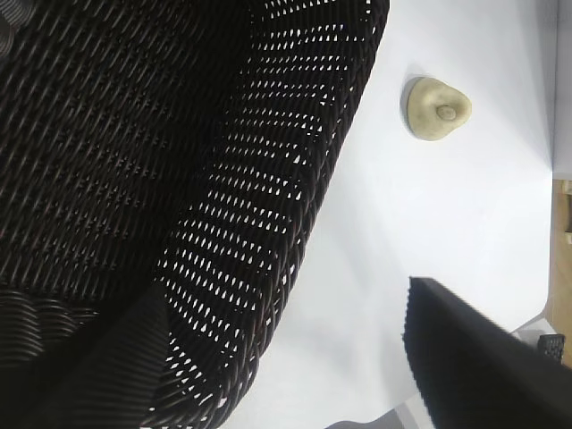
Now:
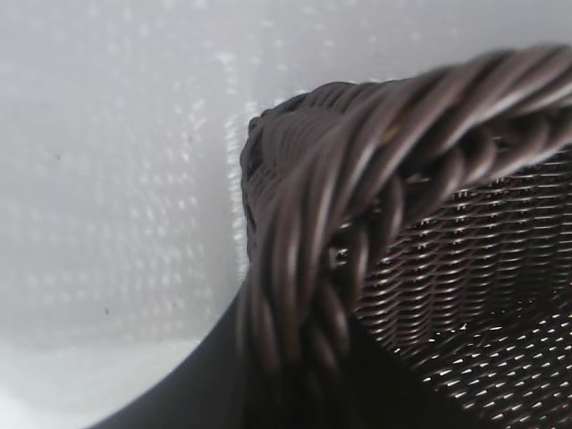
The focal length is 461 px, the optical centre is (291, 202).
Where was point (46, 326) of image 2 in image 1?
out of view
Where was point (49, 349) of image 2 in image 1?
out of view
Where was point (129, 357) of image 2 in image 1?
out of view
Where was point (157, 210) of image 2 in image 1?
out of view
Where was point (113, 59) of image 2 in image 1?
out of view
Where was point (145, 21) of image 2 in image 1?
out of view
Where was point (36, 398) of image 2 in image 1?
out of view
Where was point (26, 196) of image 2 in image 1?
out of view
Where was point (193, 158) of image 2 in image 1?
out of view
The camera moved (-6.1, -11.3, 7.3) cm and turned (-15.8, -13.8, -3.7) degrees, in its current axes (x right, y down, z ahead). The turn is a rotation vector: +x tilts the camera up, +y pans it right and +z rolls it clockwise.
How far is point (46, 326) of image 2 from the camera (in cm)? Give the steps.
In image 1: out of view, so can't triangulate
Estimated depth: about 18.3 cm
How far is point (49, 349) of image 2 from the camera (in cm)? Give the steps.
In image 1: out of view, so can't triangulate
Estimated depth: about 18.8 cm
